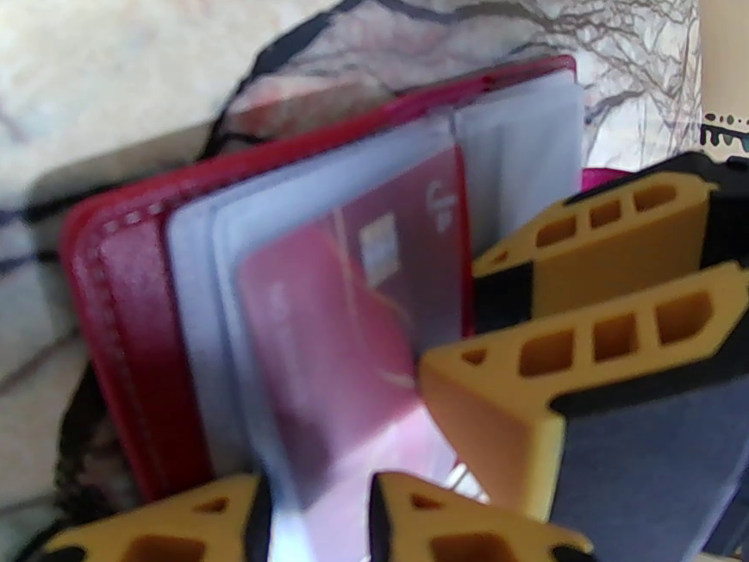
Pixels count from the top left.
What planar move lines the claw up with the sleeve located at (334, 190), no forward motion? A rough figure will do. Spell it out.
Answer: Right: one centimetre / up: five centimetres
